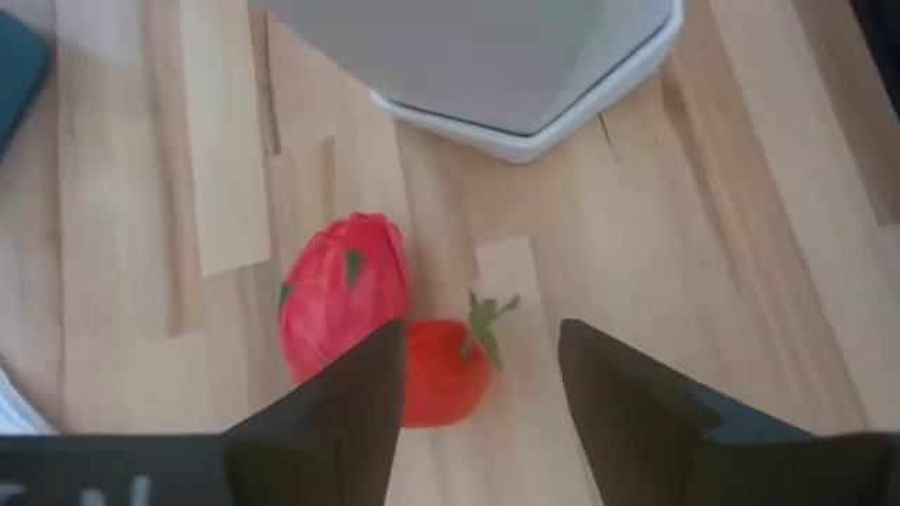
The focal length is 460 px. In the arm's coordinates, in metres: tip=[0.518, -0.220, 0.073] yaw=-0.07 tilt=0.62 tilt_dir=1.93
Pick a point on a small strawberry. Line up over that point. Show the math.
Small strawberry: pixel (447, 368)
Going straight down, the gripper lands at: (527, 338)
Offset right in the picture ≈ -0.024 m
Offset up in the picture ≈ -0.011 m
Picture right, in the arm's axes = (cos(yaw), sin(yaw)) = (cos(-0.07), sin(-0.07)) = (0.998, -0.070)
Picture up, in the arm's axes = (-sin(yaw), cos(yaw)) = (0.070, 0.998)
Move = offset right × picture right + offset up × picture up = -0.024 × (0.998, -0.070) + (-0.011) × (0.070, 0.998) = (-0.025, -0.009) m
Target = tip + move = (0.518, -0.220) + (-0.025, -0.009) = (0.493, -0.229) m
Length of the move = √((-0.025)² + (-0.009)²) = 0.027 m
Lined up already (within 0.02 m)? 0.027 ≥ 0.02, so no
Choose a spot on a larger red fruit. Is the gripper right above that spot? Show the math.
Larger red fruit: pixel (345, 290)
Going straight down, the gripper lands at: (527, 338)
Offset right in the picture ≈ -0.057 m
Offset up in the picture ≈ 0.015 m
Picture right, in the arm's axes = (cos(yaw), sin(yaw)) = (cos(-0.07), sin(-0.07)) = (0.998, -0.070)
Picture up, in the arm's axes = (-sin(yaw), cos(yaw)) = (0.070, 0.998)
Move = offset right × picture right + offset up × picture up = -0.057 × (0.998, -0.070) + 0.015 × (0.070, 0.998) = (-0.056, 0.019) m
Target = tip + move = (0.518, -0.220) + (-0.056, 0.019) = (0.462, -0.201) m
Length of the move = √((-0.056)² + 0.019²) = 0.059 m
Lined up (within 0.02 m)? 0.059 ≥ 0.02, so no
